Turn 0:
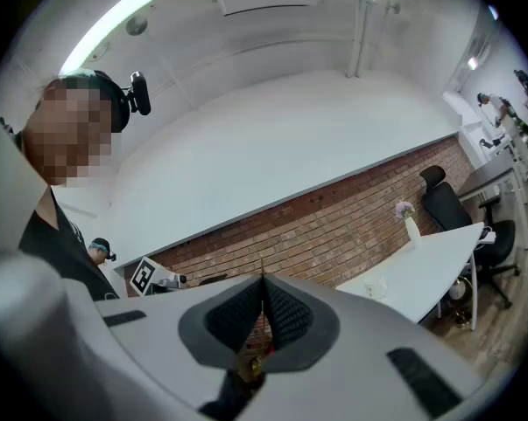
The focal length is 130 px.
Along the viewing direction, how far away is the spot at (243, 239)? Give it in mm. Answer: ~996 millimetres
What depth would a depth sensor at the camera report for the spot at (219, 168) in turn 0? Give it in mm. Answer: ~1047 millimetres
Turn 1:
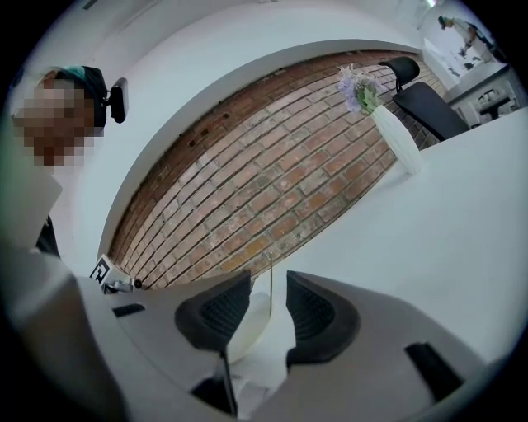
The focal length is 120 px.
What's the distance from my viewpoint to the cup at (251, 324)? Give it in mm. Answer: ~217 millimetres
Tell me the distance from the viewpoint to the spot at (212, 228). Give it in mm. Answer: ~478 millimetres
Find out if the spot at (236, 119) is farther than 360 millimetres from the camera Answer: yes
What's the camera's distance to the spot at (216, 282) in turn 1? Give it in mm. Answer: ~74 millimetres
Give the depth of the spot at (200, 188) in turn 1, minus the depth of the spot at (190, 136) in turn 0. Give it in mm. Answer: -792 millimetres
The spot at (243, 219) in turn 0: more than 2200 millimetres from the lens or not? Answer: no
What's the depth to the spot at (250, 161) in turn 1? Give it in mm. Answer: ~461 millimetres
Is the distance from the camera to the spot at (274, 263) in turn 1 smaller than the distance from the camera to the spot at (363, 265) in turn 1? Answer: no
